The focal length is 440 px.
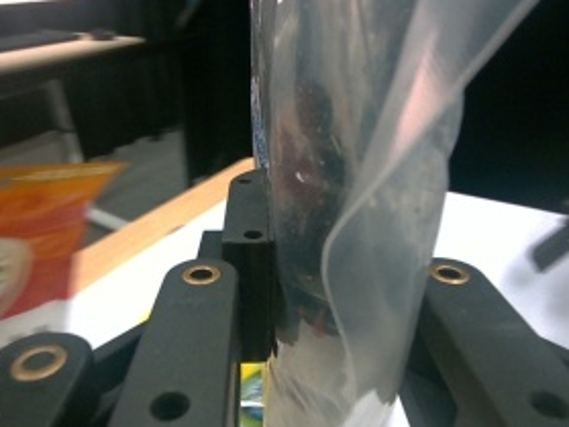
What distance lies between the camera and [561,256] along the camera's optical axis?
1.271 ft

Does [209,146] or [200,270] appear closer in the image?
[200,270]

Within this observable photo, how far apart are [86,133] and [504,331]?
232.5cm

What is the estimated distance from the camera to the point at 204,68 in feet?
4.765

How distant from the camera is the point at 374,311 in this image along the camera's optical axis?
0.241 ft

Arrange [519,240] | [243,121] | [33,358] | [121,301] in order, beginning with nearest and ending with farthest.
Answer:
[33,358] < [121,301] < [519,240] < [243,121]

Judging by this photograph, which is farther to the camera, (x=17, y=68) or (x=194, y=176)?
(x=194, y=176)

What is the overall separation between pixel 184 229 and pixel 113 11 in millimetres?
1590

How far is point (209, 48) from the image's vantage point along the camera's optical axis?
1413mm

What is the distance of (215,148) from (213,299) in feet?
5.119

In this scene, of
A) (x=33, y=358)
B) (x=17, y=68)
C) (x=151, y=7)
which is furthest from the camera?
(x=151, y=7)

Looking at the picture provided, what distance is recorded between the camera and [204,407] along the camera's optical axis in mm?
51

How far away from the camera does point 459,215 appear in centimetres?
54.5

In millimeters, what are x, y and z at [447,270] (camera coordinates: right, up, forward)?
(30, -11, 82)

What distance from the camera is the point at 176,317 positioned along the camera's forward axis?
66mm

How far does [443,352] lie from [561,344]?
1.194ft

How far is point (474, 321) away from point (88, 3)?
194.0 cm

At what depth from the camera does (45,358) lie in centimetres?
5.9

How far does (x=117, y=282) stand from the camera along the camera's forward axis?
0.442 m

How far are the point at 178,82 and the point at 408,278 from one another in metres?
1.552

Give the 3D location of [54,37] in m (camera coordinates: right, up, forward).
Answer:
(-0.706, 0.537, 1.346)

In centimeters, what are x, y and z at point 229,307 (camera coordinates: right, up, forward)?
(-0.9, -1.5, 6.9)

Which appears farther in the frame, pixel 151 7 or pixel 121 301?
pixel 151 7
